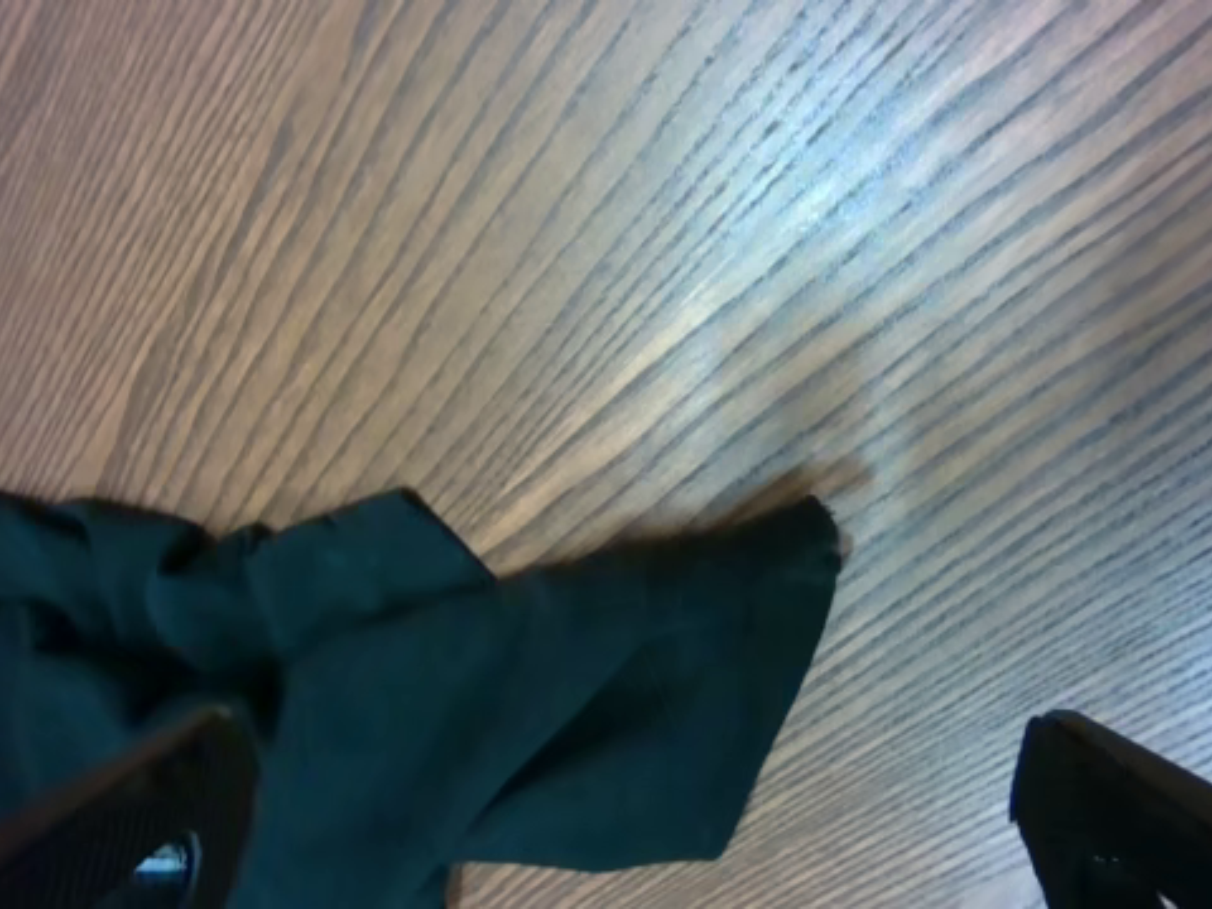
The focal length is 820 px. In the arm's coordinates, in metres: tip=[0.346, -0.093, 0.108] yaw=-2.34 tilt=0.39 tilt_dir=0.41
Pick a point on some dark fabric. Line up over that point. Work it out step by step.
Dark fabric: at (526, 718)
Spot straight below the gripper: (805, 469)
Gap right in the image ~ -0.070 m
Gap up in the image ~ -0.076 m
Image right, in the arm's axes = (cos(yaw), sin(yaw)) = (cos(-2.34), sin(-2.34)) = (-0.696, -0.718)
Image up, in the arm's axes = (-sin(yaw), cos(yaw)) = (0.718, -0.696)
Move = gap right * image right + gap up * image up = -0.070 * (-0.696, -0.718) + (-0.076) * (0.718, -0.696) = (-0.006, 0.103) m
Goal = tip + move = (0.346, -0.093) + (-0.006, 0.103) = (0.340, 0.010) m
Distance to move = sqrt((-0.006)**2 + 0.103**2) = 0.103 m
Lined up already (within 0.02 m)? 0.103 >= 0.02, so no
